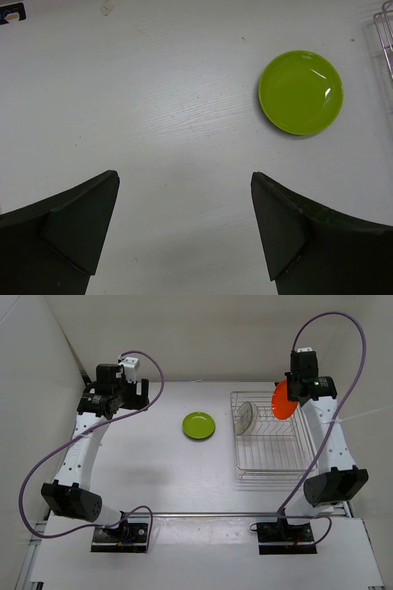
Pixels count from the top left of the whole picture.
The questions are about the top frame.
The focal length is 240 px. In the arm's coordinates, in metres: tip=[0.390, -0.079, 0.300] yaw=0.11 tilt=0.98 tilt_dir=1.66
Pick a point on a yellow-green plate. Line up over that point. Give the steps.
Yellow-green plate: at (300, 92)
Where the gripper would land: (185, 174)
Error right in the picture: about 0.209 m
Error up in the picture: about 0.148 m
Picture right, in the arm's axes = (cos(yaw), sin(yaw)) = (cos(0.11), sin(0.11)) = (0.994, 0.110)
Picture up, in the arm's axes = (-sin(yaw), cos(yaw)) = (-0.110, 0.994)
Move = error right * picture right + error up * picture up = 0.209 * (0.994, 0.110) + 0.148 * (-0.110, 0.994) = (0.191, 0.170) m
Goal = tip + move = (0.390, -0.079) + (0.191, 0.170) = (0.581, 0.091) m
Length of the move = sqrt(0.191^2 + 0.170^2) = 0.256 m
Already lined up (within 0.02 m)? 0.256 >= 0.02, so no
